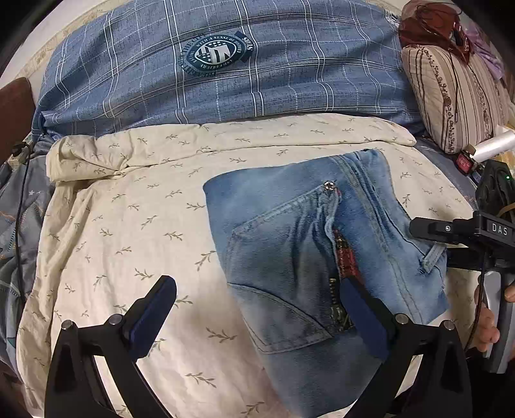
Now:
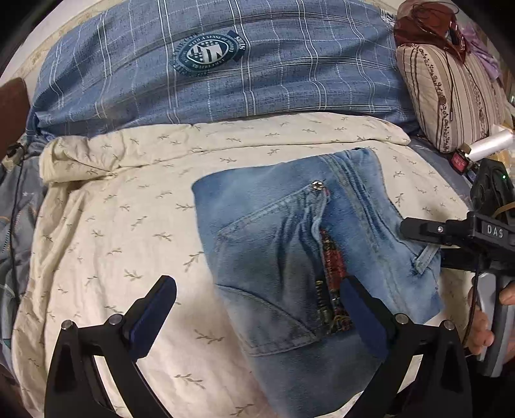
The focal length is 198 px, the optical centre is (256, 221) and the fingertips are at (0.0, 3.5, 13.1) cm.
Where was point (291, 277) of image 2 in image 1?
[305, 275]
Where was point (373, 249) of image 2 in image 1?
[382, 248]
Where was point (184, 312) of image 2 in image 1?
[197, 311]
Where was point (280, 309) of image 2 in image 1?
[294, 307]
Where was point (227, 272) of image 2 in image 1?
[240, 271]
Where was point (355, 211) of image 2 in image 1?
[365, 211]
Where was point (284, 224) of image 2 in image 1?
[297, 224]
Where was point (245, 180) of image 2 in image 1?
[256, 180]
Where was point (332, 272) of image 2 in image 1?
[345, 270]
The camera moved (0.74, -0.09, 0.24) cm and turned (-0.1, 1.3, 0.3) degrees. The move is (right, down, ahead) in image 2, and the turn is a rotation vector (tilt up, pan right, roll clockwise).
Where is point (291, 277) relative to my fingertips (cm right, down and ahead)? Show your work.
Match in image 1: (305, 275)
Lens distortion: small
Without the rotation = (305, 275) rotated by (0.1, -1.3, -0.3) degrees = (301, 274)
Disparity in x = 301 - 291 = 10 px
Pixels from centre = 301 - 256 = 45 px
Depth = (focal length * move right - pixels from centre * move ahead) / disparity = (198 * 0.74 - 45 * 0.24) / 10 = (146.52 - 10.8) / 10 = 135.72 / 10 = 13.6 cm
Right of the camera: about 2.5 cm
Down from the camera: about 4.0 cm
Offset = (right, down, depth) - fingertips = (2.5, 4.0, 13.6) - (0.0, 3.5, 13.1) = (2.5, 0.5, 0.5) cm
Would the fingertips close on that exact spot? maybe
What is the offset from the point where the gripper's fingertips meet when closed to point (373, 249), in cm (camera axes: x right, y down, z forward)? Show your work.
Match in image 1: (382, 248)
Lens distortion: too large to triangulate
Depth by eye: about 13.7 cm
Right of the camera: about 9.3 cm
Down from the camera: about 2.2 cm
Offset = (right, down, depth) - fingertips = (9.3, 2.2, 13.7) - (0.0, 3.5, 13.1) = (9.3, -1.3, 0.6) cm
Would the fingertips close on that exact spot? no
